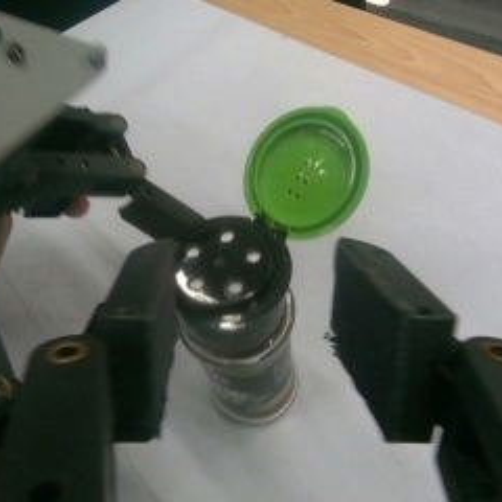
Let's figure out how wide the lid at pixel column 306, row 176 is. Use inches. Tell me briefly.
To fit around the lid at pixel column 306, row 176, the fingers should spread 1.5 in.

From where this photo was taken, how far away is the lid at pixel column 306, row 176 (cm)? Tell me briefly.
The lid at pixel column 306, row 176 sits 14.0 cm from the camera.

